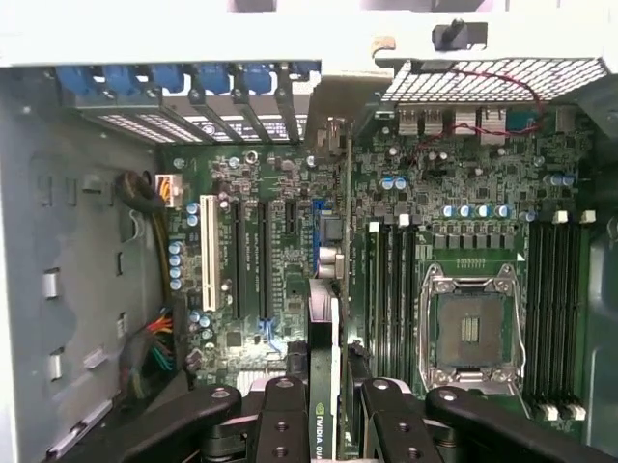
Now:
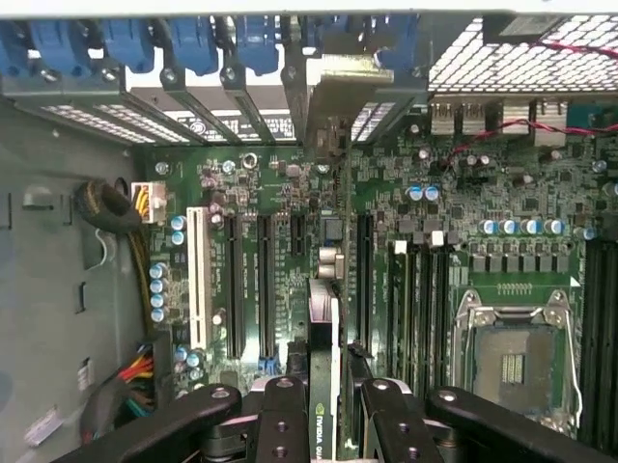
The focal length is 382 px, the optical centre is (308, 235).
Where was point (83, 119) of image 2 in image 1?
[124, 124]
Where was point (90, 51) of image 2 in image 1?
[139, 77]
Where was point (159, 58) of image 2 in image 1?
[188, 82]
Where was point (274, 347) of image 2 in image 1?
[272, 311]
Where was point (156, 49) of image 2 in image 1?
[186, 76]
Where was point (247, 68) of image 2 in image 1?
[250, 90]
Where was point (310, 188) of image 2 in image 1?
[301, 180]
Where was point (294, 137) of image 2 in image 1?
[287, 137]
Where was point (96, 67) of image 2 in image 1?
[143, 88]
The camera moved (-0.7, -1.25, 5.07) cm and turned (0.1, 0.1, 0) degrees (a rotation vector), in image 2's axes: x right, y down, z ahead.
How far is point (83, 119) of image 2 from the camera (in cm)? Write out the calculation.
Same point in image 1: (124, 124)
Lens distortion: small
Corrected for the turn = (124, 124) rotated by (-0.1, -0.1, 0) degrees = (123, 125)
Shift in x = 123 - 83 = 40 px
Pixels from centre = 123 - 308 = -185 px
Depth = (focal length * move right - pixels from centre * move ahead) / shift = (382 * (-0.7) - (-185) * 5.07) / 40 = (-267.4 - (-937.95)) / 40 = 670.55 / 40 = 16.8 cm
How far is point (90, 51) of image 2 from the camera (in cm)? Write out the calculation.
Same point in image 1: (139, 77)
Lens distortion: small
Corrected for the turn = (139, 77) rotated by (-0.1, -0.1, 0) degrees = (138, 78)
Shift in x = 138 - 90 = 48 px
Pixels from centre = 138 - 308 = -170 px
Depth = (focal length * move right - pixels from centre * move ahead) / shift = (382 * (-0.7) - (-170) * 5.07) / 48 = (-267.4 - (-861.9)) / 48 = 594.5 / 48 = 12.4 cm
